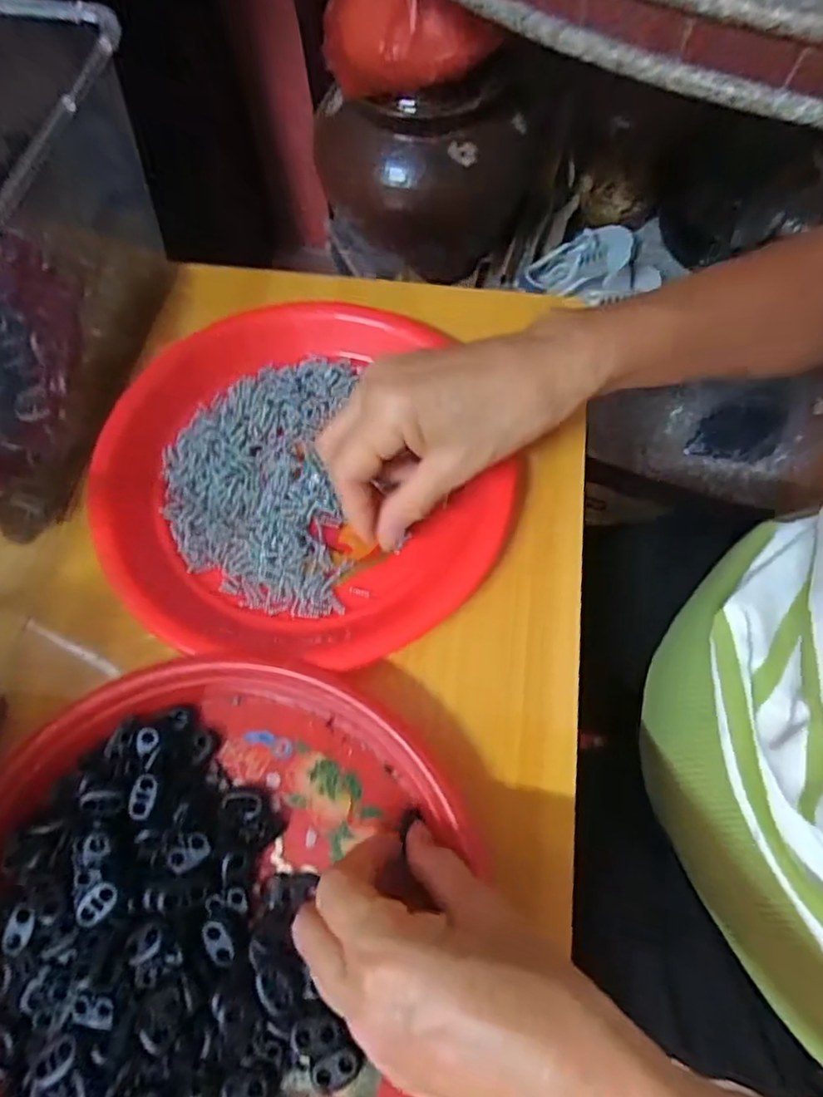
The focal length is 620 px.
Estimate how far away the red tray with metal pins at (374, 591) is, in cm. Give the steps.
Endpoints: (85, 487), (521, 487)
Actual span: about 25.0 cm
Span in pixels = 521 - 85 = 436 px
Distance from the camera = focal length * actual span / span in pixels = 620 * 25.0 / 436 = 35.6 cm
